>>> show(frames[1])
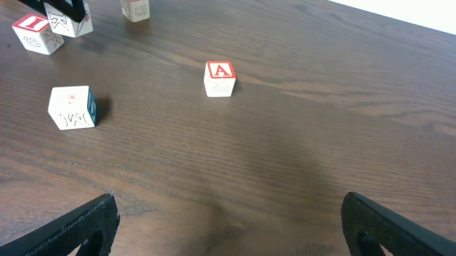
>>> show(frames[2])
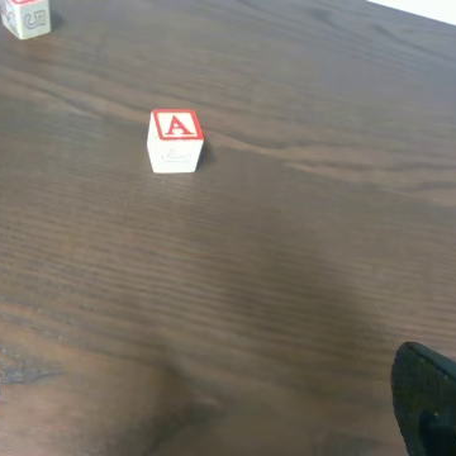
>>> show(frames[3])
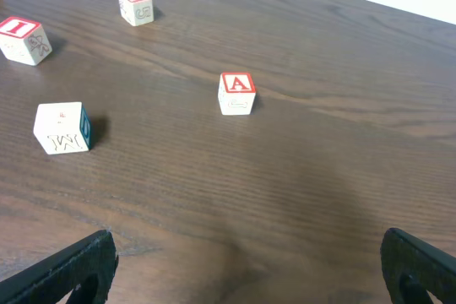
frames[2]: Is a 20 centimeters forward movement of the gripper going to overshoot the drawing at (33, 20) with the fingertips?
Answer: no
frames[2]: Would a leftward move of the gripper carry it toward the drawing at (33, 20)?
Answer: yes
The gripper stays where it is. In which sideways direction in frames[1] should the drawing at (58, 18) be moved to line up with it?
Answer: right
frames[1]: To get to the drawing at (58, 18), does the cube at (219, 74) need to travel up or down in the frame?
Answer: up
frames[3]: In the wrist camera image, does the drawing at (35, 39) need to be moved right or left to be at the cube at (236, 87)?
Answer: right
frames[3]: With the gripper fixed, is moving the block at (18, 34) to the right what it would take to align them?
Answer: yes
